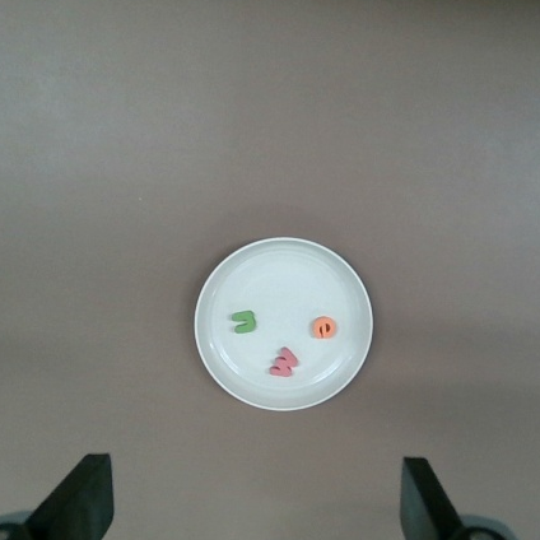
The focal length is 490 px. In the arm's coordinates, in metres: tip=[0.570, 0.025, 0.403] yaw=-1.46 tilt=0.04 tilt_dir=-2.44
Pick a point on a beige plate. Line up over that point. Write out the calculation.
Beige plate: at (284, 268)
Going straight down, the gripper lands at: (272, 289)
Error right in the image ≈ 0.014 m
Error up in the image ≈ 0.025 m
Image right, in the arm's axes = (cos(yaw), sin(yaw)) = (cos(-1.46), sin(-1.46)) = (0.111, -0.994)
Image up, in the arm's axes = (-sin(yaw), cos(yaw)) = (0.994, 0.111)
Move = error right × image right + error up × image up = 0.014 × (0.111, -0.994) + 0.025 × (0.994, 0.111) = (0.026, -0.011) m
Target = tip + move = (0.570, 0.025) + (0.026, -0.011) = (0.596, 0.014) m
Distance to move = √(0.026² + (-0.011)²) = 0.028 m
Already lined up (within 0.02 m)? 0.028 ≥ 0.02, so no
